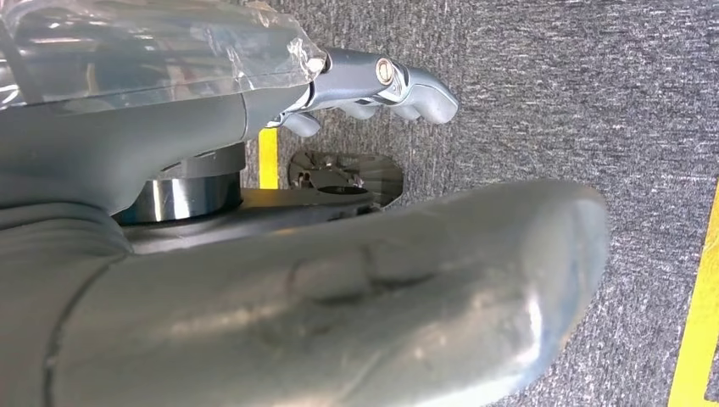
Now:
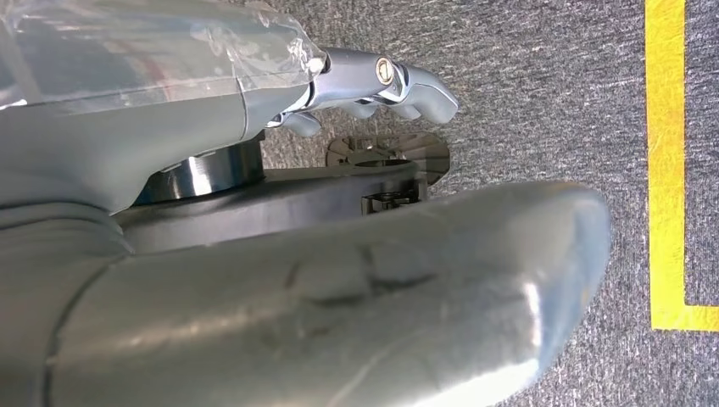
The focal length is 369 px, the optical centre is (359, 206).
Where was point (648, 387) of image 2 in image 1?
out of view
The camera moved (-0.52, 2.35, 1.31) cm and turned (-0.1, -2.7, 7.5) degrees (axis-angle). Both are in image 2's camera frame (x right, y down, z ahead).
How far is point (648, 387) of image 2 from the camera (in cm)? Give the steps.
Match in image 1: out of view, so can't triangulate
Depth: about 46.7 cm
